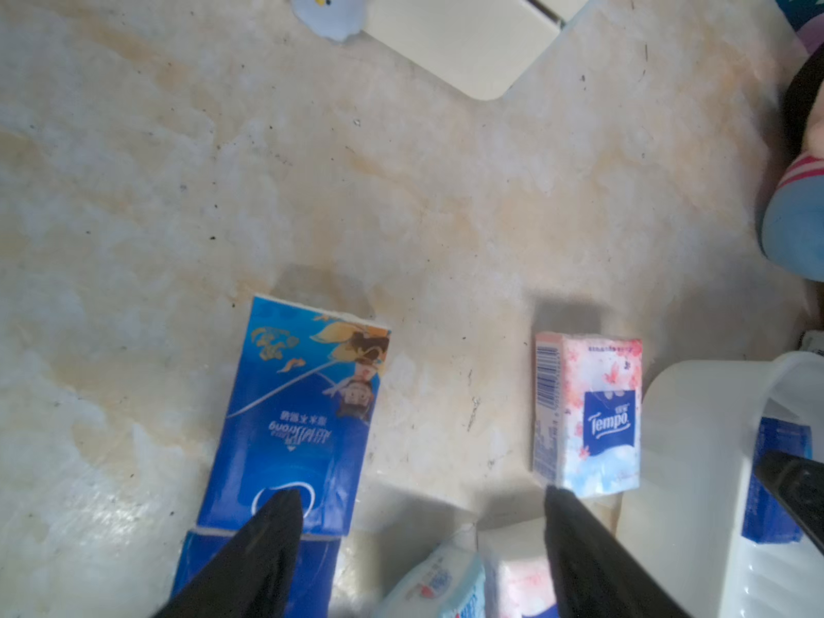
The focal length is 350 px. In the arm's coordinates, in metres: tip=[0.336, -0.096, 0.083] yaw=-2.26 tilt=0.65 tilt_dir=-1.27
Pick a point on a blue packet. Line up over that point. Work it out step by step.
Blue packet: pixel (295, 432)
Spot straight below the gripper: (373, 437)
Error right in the picture ≈ -0.035 m
Error up in the picture ≈ 0.013 m
Picture right, in the arm's axes = (cos(yaw), sin(yaw)) = (cos(-2.26), sin(-2.26)) = (-0.636, -0.772)
Picture up, in the arm's axes = (-sin(yaw), cos(yaw)) = (0.772, -0.636)
Move = error right × picture right + error up × picture up = -0.035 × (-0.636, -0.772) + 0.013 × (0.772, -0.636) = (0.032, 0.019) m
Target = tip + move = (0.336, -0.096) + (0.032, 0.019) = (0.368, -0.077) m
Distance to move = √(0.032² + 0.019²) = 0.037 m
Lined up to begin with (within 0.02 m)? 0.037 ≥ 0.02, so no
